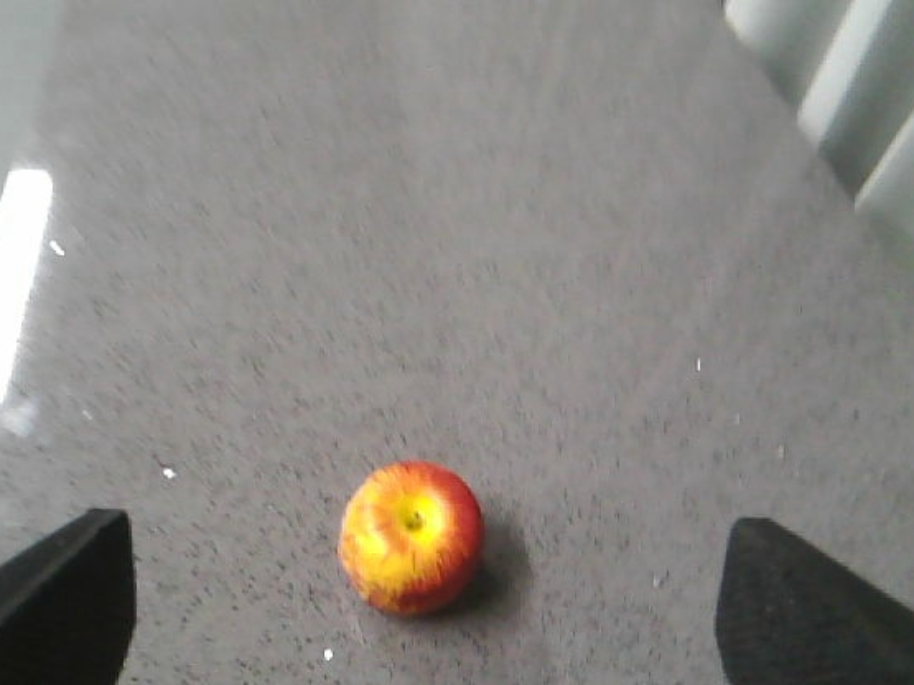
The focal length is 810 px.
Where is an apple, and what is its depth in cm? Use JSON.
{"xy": [412, 537], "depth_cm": 38.5}
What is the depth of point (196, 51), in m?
0.716
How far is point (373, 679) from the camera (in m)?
0.403
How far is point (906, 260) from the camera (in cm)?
64.5
